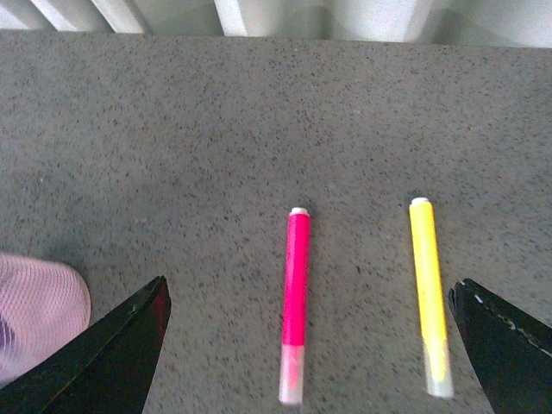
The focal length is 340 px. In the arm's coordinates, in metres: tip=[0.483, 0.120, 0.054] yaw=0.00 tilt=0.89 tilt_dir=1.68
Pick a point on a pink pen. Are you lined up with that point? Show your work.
Pink pen: pixel (296, 293)
Where the gripper would land if lowered vertically: (313, 318)
Offset right in the picture ≈ -0.011 m
Offset up in the picture ≈ 0.016 m
Picture right, in the arm's axes = (cos(yaw), sin(yaw)) = (cos(0.00), sin(0.00)) = (1.000, 0.000)
Picture up, in the arm's axes = (-sin(yaw), cos(yaw)) = (0.000, 1.000)
Move = offset right · picture right + offset up · picture up = -0.011 · (1.000, 0.000) + 0.016 · (0.000, 1.000) = (-0.011, 0.016) m
Target = tip + move = (0.483, 0.120) + (-0.011, 0.016) = (0.472, 0.136) m
Distance to move = √((-0.011)² + 0.016²) = 0.019 m
Lined up (within 0.02 m)? 0.019 < 0.02, so yes
